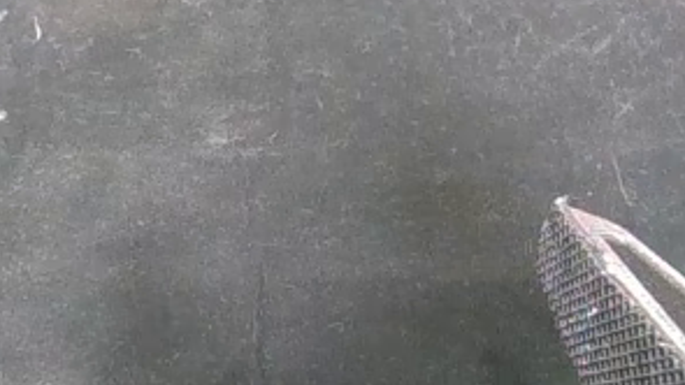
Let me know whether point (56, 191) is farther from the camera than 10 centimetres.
Yes.
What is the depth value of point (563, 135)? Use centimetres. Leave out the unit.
33
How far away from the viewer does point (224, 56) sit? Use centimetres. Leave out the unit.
32
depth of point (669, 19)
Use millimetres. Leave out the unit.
377
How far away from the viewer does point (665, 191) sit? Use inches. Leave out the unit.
13
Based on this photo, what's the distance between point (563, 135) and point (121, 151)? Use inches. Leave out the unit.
7
